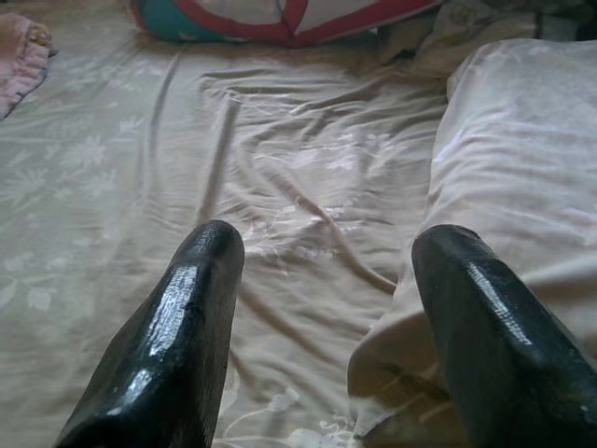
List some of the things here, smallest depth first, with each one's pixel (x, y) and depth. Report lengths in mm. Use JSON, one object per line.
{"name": "white pillow", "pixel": [514, 159], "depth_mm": 401}
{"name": "pink ruffled cloth", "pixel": [25, 45], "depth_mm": 911}

